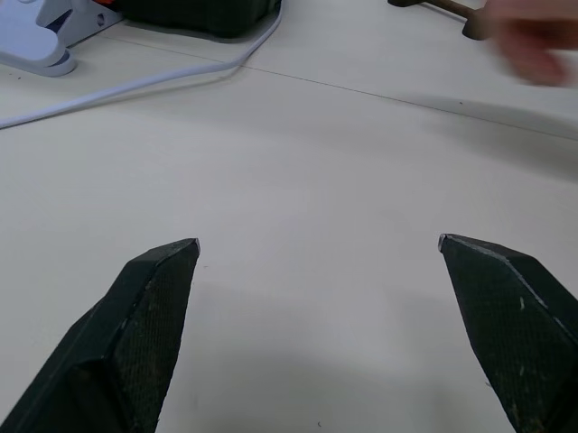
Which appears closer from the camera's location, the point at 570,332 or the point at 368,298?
the point at 570,332

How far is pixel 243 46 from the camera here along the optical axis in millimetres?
313

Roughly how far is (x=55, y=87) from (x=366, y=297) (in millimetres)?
244

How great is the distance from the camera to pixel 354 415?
0.114m

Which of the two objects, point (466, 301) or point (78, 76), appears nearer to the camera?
point (466, 301)

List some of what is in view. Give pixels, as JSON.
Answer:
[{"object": "cord", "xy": [136, 86]}]

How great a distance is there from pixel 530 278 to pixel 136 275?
79 mm

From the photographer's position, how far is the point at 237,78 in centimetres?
27.3

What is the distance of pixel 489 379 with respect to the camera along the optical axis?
0.257ft

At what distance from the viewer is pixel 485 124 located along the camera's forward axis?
261 mm

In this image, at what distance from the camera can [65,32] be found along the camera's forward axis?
0.272 metres

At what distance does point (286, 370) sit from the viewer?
0.392 feet

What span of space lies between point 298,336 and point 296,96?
0.621 ft

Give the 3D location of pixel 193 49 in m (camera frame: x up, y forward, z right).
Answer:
(0.143, 0.301, -0.077)

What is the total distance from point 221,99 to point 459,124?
17.3cm

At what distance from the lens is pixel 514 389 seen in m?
0.070

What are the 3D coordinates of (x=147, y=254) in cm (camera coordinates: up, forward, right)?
(-0.9, 8.2, -3.1)

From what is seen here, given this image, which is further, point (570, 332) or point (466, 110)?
point (466, 110)
